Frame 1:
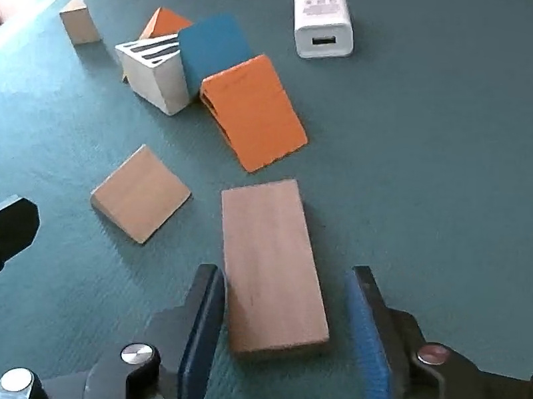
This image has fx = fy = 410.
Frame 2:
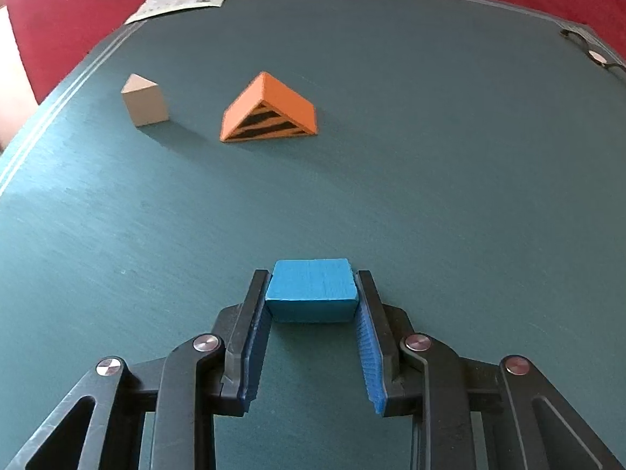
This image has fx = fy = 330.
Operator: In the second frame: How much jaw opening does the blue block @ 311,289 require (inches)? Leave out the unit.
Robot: 1.2
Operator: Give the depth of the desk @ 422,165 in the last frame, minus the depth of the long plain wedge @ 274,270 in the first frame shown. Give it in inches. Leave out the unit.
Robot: 2.3
